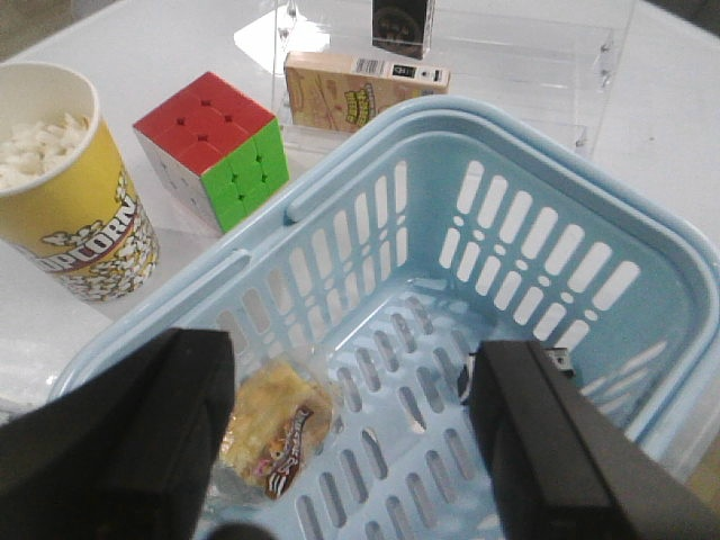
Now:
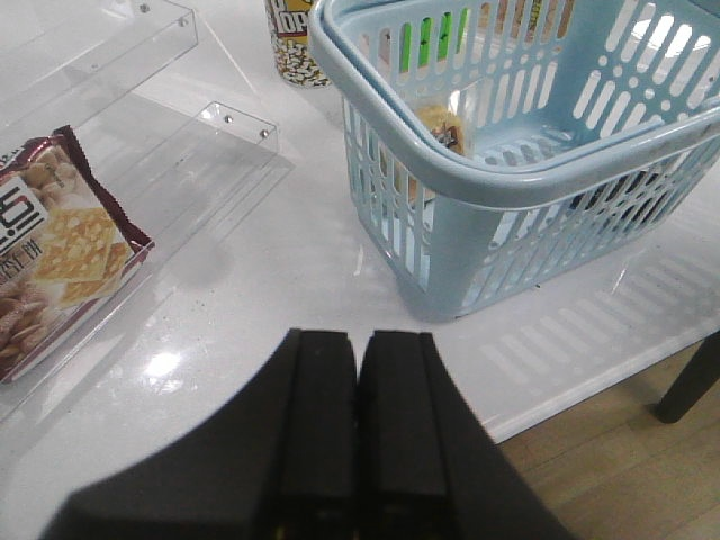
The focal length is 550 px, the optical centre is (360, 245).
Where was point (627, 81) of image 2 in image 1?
[492, 246]
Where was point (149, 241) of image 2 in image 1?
out of view
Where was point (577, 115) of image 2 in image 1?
[445, 264]
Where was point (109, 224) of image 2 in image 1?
out of view
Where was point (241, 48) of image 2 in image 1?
[7, 260]
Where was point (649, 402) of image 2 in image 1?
hidden
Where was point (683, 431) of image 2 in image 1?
hidden
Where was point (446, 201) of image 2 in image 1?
out of view
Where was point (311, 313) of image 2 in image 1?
out of view
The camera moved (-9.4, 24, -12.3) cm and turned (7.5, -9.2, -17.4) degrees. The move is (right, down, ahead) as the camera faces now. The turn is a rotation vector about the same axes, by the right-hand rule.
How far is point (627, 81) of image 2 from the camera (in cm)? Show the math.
In image 1: (492, 246)
Lens distortion: small
With the camera's turn undone = (492, 246) rotated by (-7.5, 9.2, 17.4) degrees = (573, 376)
Parallax in y = 376 - 81 = 295 px
Pixels from centre = 376 - 245 = 131 px
Depth = (focal length × move down - pixels from centre × move ahead) / parallax = (550 × 24 - 131 × (-12.3)) / 295 = (13200 - (-1611.3)) / 295 = 14811.3 / 295 = 50.2 cm
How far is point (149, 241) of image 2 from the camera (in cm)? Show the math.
In image 1: out of view, so can't triangulate
Estimated depth ≈ 46.0 cm
